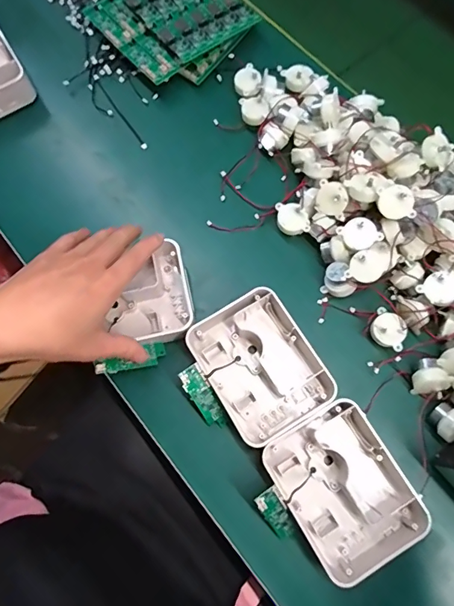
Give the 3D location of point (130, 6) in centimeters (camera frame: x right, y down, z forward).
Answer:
(-11.9, -36.6, 52.3)

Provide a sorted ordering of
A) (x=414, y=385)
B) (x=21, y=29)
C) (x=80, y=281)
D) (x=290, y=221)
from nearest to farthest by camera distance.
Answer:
(x=80, y=281) < (x=414, y=385) < (x=290, y=221) < (x=21, y=29)

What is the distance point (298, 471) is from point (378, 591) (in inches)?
5.63

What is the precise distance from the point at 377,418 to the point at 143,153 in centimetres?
40.0

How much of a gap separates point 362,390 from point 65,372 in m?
0.82

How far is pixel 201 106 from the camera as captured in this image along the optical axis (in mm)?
525

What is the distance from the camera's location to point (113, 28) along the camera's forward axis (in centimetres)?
53.2

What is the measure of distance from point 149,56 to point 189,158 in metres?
0.14

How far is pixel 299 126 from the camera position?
0.48 metres

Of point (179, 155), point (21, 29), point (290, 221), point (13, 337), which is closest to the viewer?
point (13, 337)

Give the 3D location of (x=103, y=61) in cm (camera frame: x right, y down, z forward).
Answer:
(-15.9, -31.0, 54.3)

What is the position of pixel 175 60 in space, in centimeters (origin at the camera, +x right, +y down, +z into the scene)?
(-6.2, -29.2, 51.0)

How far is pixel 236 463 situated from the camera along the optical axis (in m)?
0.45

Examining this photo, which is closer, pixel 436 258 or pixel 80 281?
pixel 80 281

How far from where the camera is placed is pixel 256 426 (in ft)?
1.35

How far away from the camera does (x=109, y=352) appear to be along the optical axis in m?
0.37

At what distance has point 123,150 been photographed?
1.696ft

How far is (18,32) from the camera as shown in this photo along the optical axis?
0.57 meters

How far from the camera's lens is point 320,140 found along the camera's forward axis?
0.45m

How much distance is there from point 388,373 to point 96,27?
0.55m

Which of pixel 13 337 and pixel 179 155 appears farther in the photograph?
pixel 179 155

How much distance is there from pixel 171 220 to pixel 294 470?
298 millimetres
